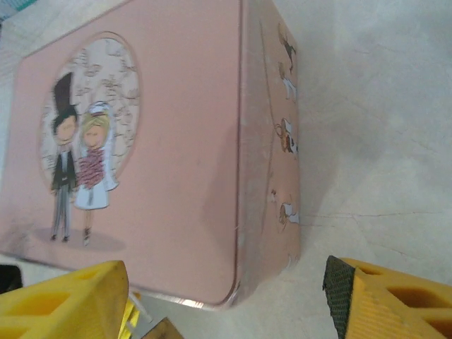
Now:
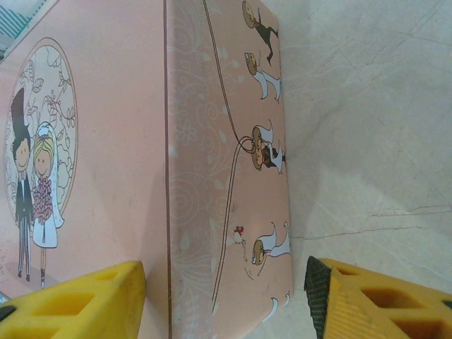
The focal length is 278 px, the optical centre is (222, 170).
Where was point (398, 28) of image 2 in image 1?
[346, 89]
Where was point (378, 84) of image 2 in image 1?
[328, 124]
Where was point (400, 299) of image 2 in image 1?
on the gripper
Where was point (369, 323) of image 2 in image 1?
on the gripper
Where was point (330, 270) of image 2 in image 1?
on the gripper
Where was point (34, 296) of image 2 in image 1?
on the gripper
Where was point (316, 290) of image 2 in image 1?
on the gripper
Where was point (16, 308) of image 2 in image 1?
on the gripper
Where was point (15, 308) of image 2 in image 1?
on the gripper
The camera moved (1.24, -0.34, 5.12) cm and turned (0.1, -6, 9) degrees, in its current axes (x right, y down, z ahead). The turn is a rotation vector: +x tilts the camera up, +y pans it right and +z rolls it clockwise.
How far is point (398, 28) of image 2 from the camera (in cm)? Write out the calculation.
Same point in image 1: (346, 89)
Lens distortion: small
With the camera's turn undone = (346, 89) rotated by (-0.1, 6, -9) degrees = (367, 64)
Disparity in y = 64 − 28 = 36 px
Pixels from centre = 64 − 170 = -106 px
Depth = (focal length × move down − pixels from centre × move ahead) ÷ disparity = (278 × (-0.34) − (-106) × 5.12) ÷ 36 = (-94.52 − (-542.72)) ÷ 36 = 448.2 ÷ 36 = 12.4 cm
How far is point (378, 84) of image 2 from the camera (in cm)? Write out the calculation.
Same point in image 1: (328, 124)
Lens distortion: small
With the camera's turn undone = (328, 124) rotated by (-0.1, 6, -9) degrees = (354, 103)
Disparity in x = 354 − 378 = -24 px
Pixels from centre = 354 − 222 = 132 px
Depth = (focal length × move right − pixels from centre × move ahead) ÷ disparity = (278 × 1.24 − 132 × 5.12) ÷ (-24) = (344.72 − 675.84) ÷ (-24) = -331.12 ÷ (-24) = 13.8 cm
